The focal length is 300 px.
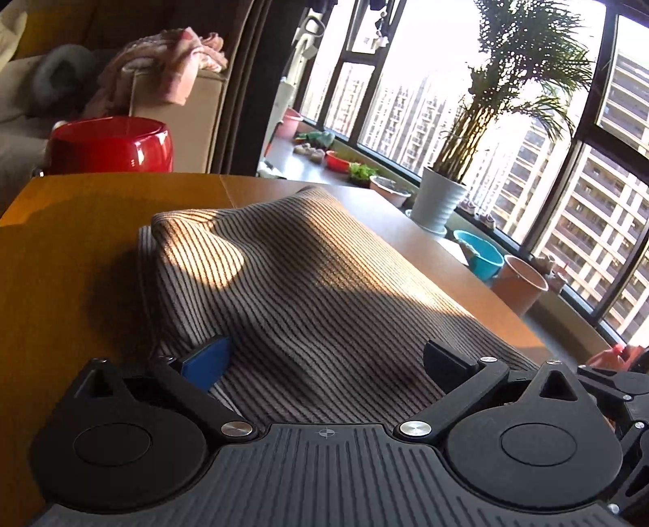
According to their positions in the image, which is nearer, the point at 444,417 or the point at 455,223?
the point at 444,417

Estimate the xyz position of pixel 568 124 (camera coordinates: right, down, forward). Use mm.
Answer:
(1511, -894, 1273)

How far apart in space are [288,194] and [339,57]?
3.450m

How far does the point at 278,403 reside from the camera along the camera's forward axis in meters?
0.119

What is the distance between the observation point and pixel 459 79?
189.5 centimetres

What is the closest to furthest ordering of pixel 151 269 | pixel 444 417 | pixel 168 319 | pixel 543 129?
pixel 444 417 < pixel 168 319 < pixel 151 269 < pixel 543 129

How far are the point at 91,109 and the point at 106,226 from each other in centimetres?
67.1

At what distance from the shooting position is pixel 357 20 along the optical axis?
252.8cm

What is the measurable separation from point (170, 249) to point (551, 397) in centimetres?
18.7

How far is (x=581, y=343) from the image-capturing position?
4.451ft

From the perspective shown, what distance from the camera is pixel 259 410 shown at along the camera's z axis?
0.115 metres

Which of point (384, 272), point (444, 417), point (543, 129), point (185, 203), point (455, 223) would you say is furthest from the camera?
point (455, 223)

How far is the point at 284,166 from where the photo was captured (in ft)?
7.559

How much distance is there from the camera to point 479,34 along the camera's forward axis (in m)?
1.396

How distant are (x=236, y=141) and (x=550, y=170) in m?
1.843

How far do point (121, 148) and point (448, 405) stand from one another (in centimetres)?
47.2

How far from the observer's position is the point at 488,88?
146.7 cm

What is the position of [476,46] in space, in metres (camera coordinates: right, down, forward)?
(1.129, -1.660, 1.614)

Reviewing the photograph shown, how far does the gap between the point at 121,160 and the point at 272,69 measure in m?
1.054

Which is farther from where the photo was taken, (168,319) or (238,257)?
(238,257)

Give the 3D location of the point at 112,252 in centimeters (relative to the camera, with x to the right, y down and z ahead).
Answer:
(-16.6, -1.2, 19.4)

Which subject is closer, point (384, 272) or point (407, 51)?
point (384, 272)

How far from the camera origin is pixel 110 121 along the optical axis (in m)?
0.410
